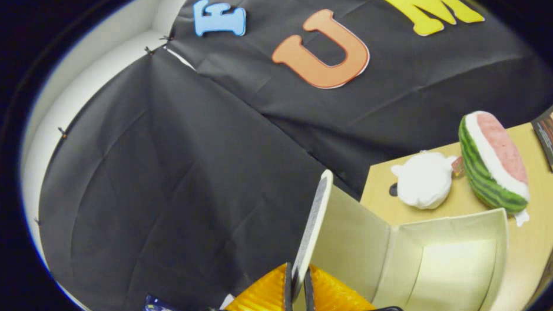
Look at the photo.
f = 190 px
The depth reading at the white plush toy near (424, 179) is 33.5 centimetres.
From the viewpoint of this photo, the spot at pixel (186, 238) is 71.9 centimetres away.
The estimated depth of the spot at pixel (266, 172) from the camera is 87.3 centimetres.
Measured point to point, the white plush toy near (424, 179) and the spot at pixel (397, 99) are 36.8 centimetres apart.
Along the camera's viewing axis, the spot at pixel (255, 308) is 6.2 centimetres out.
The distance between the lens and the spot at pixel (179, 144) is 81.1 centimetres.
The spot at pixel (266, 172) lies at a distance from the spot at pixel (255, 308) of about 81.1 centimetres.
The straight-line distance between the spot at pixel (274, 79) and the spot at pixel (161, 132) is 59.1 centimetres.
